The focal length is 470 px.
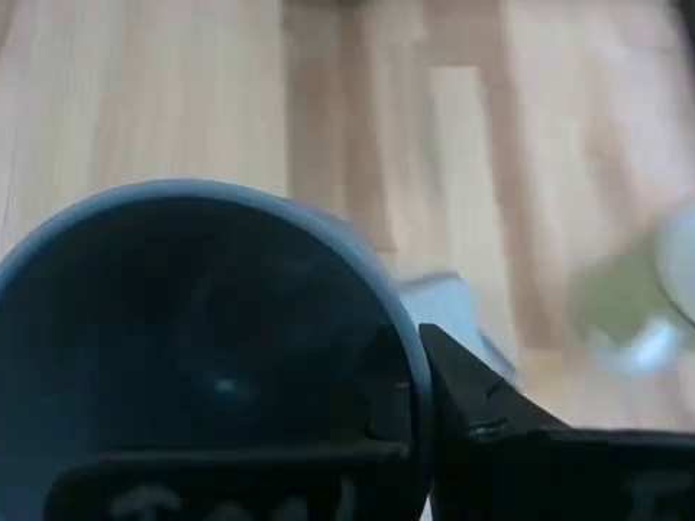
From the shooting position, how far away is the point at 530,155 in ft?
1.386

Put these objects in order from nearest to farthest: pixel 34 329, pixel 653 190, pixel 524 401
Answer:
1. pixel 524 401
2. pixel 34 329
3. pixel 653 190

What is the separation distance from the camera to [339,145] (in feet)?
1.352

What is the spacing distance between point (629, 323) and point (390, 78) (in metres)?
0.287

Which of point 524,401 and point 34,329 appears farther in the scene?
point 34,329

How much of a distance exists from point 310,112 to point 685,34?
1.309 ft

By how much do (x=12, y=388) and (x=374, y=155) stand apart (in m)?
0.349

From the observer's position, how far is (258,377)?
0.144 m

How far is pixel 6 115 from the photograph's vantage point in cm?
40.0

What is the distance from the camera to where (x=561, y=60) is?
45.7 cm

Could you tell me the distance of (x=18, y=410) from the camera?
0.097 meters

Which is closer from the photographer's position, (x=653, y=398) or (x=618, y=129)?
(x=653, y=398)

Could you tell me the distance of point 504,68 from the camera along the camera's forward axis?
0.449 meters

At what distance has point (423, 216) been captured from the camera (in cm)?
39.8

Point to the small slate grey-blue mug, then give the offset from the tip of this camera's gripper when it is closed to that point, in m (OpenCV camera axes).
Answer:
(180,348), offset (-0.061, 0.007, 0.030)

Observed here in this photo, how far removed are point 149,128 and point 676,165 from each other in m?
0.477

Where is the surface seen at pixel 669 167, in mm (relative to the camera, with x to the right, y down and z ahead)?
(298, -87, 428)

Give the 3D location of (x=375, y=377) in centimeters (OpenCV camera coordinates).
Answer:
(0.5, 1.9, 7.8)
